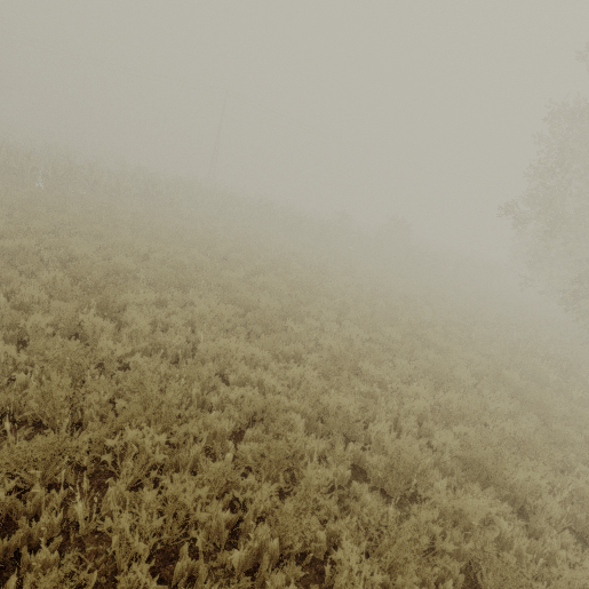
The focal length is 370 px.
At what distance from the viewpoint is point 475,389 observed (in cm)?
860

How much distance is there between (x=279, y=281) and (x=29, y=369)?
27.0 feet

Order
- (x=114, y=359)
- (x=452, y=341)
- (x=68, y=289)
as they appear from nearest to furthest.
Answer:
(x=114, y=359)
(x=68, y=289)
(x=452, y=341)

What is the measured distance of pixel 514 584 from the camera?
155 inches

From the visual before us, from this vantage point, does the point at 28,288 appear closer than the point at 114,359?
No

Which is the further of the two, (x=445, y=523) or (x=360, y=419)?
(x=360, y=419)

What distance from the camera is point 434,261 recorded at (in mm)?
27198

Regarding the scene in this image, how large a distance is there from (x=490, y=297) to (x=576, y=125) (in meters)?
9.80

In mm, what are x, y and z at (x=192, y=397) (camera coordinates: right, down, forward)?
(-1527, 1547, 5720)

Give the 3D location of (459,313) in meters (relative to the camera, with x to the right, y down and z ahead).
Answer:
(7.14, 0.82, 15.52)

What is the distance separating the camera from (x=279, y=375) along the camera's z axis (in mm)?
6887

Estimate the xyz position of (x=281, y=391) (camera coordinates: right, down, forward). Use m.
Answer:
(-0.20, 1.70, 6.56)

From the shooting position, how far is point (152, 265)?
1098 cm

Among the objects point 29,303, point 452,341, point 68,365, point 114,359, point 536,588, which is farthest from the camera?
point 452,341

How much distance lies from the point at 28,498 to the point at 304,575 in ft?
9.39

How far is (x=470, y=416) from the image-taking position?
7173 millimetres

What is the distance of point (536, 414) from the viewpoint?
28.3ft

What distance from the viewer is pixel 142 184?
75.3 ft

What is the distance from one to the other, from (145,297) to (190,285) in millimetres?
2049

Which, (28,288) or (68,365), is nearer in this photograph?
(68,365)

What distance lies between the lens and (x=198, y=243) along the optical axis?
50.6 feet
